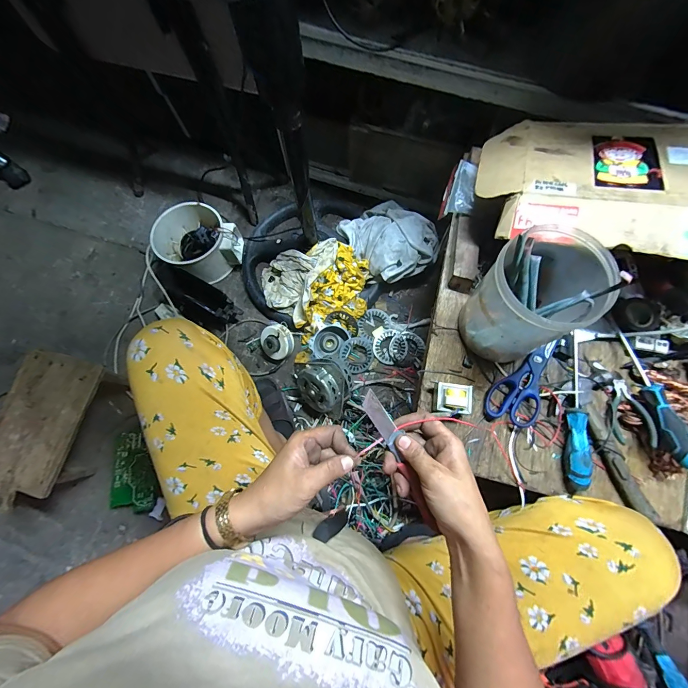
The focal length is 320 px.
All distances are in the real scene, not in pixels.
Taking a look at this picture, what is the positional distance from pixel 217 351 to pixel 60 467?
504 millimetres

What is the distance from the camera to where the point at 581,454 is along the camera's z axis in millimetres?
451

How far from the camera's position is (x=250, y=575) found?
0.795 ft

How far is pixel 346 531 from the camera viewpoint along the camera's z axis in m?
0.436

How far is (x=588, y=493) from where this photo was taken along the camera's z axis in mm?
470

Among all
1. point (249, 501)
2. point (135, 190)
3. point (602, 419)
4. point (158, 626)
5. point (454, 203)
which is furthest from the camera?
point (135, 190)

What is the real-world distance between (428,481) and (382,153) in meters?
0.839

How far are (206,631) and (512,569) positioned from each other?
0.382 metres

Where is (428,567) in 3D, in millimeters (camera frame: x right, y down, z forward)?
(121, 320, 459)

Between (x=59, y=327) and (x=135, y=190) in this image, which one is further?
(x=135, y=190)

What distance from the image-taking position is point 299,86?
475 millimetres

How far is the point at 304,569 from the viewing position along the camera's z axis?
0.946 feet

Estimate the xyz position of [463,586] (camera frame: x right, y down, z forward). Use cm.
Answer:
(11.2, 22.6, 29.9)

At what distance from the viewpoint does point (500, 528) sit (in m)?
0.455

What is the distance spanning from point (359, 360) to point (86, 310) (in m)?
0.837

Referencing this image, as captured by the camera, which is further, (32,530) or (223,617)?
(32,530)

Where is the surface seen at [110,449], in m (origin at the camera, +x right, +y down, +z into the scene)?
(-0.603, 0.274, 0.829)

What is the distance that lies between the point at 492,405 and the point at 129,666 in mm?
493

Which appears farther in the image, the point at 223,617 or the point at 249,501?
the point at 249,501

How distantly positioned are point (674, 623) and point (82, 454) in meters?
1.314

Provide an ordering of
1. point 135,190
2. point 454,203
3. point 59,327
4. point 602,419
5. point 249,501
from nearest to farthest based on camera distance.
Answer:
point 249,501 → point 602,419 → point 454,203 → point 59,327 → point 135,190

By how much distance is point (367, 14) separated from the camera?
0.592m

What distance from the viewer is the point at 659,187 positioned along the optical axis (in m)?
0.419
